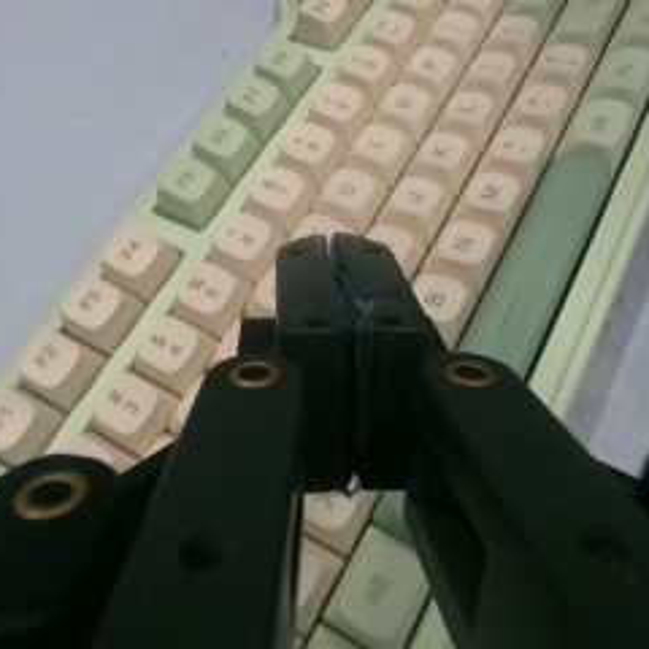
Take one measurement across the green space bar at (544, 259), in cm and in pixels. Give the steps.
Physical span ~ 1.7 cm
Edges: (511, 244), (572, 272)
Span in pixels = sqrt((572 - 511)**2 + (272 - 244)**2) = 67 px
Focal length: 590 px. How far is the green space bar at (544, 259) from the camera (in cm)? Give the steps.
Depth = focal length * physical span / span in pixels = 590 * 1.7 / 67 = 15.0 cm
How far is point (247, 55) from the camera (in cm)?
26.4
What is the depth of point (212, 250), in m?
0.167
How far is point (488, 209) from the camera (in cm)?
16.1
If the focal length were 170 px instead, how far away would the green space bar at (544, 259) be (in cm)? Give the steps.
Depth = focal length * physical span / span in pixels = 170 * 1.7 / 67 = 4.3 cm
